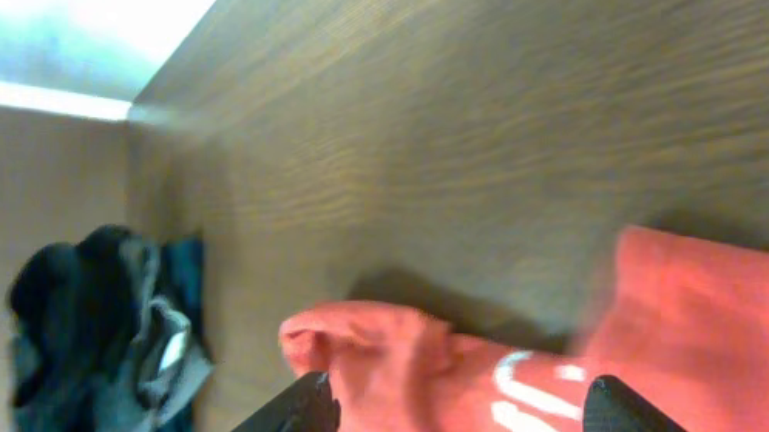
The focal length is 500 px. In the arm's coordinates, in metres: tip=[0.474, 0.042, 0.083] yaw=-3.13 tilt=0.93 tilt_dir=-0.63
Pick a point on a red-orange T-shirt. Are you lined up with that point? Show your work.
Red-orange T-shirt: at (711, 355)
Going straight down, the gripper lands at: (642, 350)
Offset right in the picture: about 0.018 m
Offset up in the picture: about 0.001 m
Picture right, in the arm's axes = (cos(yaw), sin(yaw)) = (cos(-3.13), sin(-3.13)) = (-1.000, -0.012)
Picture up, in the arm's axes = (-sin(yaw), cos(yaw)) = (0.012, -1.000)
Move = offset right * picture right + offset up * picture up = 0.018 * (-1.000, -0.012) + 0.001 * (0.012, -1.000) = (-0.018, -0.001) m
New position = tip + move = (0.474, 0.042) + (-0.018, -0.001) = (0.456, 0.041) m
Length of the move = sqrt((-0.018)^2 + (-0.001)^2) = 0.018 m
Lined up (within 0.02 m)? 0.018 < 0.02, so yes
